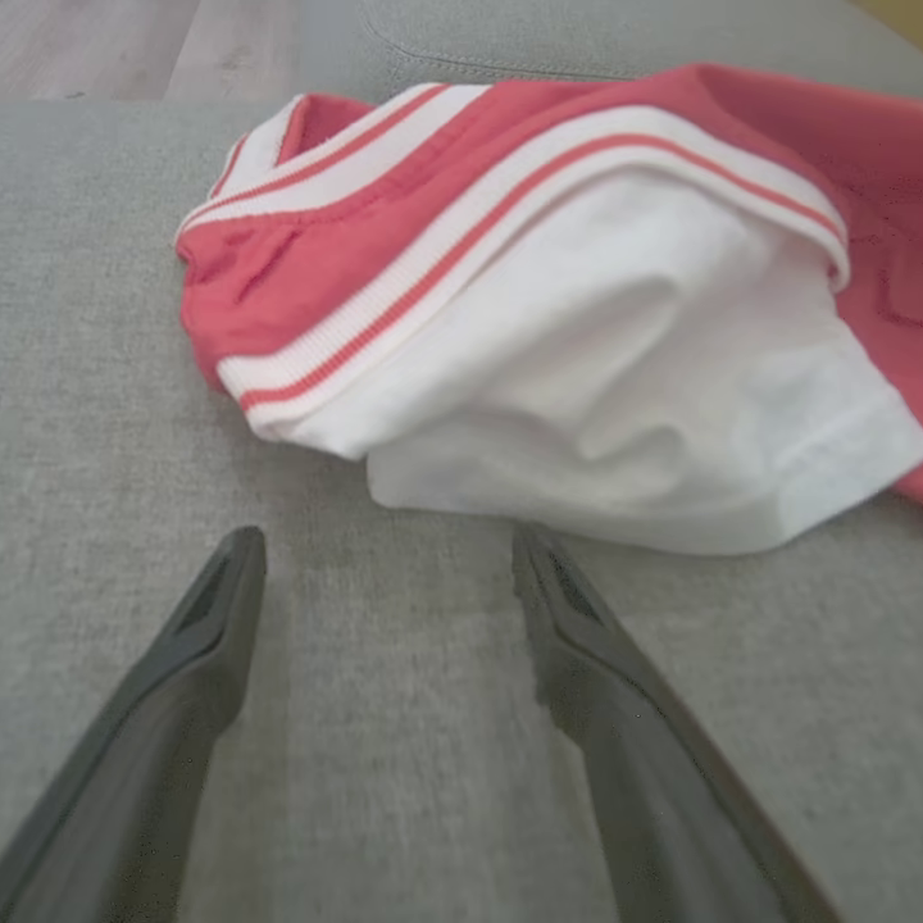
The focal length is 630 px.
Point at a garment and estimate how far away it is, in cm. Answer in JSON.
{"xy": [519, 271], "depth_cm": 9.5}
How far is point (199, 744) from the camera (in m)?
0.073
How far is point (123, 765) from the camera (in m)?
0.062
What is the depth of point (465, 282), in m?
0.099
